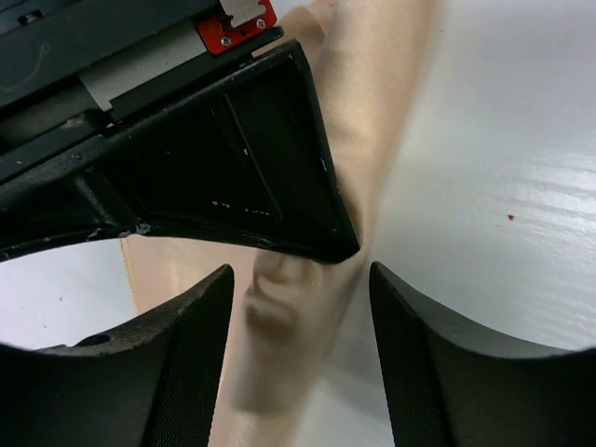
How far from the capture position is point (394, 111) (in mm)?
146

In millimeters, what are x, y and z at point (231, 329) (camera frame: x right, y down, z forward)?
(-36, 52, 184)

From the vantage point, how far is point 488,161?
13.5cm

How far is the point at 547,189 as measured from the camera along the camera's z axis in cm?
12.5

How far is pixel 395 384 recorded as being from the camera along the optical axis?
0.113 meters

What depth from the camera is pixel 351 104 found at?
0.458ft

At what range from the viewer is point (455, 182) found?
0.140 metres

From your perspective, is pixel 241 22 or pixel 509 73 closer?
pixel 241 22

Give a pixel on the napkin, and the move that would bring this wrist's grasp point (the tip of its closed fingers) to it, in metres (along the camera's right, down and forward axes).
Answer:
[382, 112], offset (0.033, -0.063, -0.006)

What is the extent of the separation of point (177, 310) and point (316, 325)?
7.0cm

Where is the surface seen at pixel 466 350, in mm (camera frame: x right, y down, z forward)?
(30, 23, 67)

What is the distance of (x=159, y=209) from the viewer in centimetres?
9.8

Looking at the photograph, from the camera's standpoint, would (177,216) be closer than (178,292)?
Yes

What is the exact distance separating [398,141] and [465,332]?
90 mm

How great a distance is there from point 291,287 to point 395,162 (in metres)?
0.067

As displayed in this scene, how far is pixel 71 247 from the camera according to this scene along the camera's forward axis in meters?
0.260

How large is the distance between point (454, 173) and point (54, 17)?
0.129m

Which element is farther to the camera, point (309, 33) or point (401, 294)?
point (309, 33)
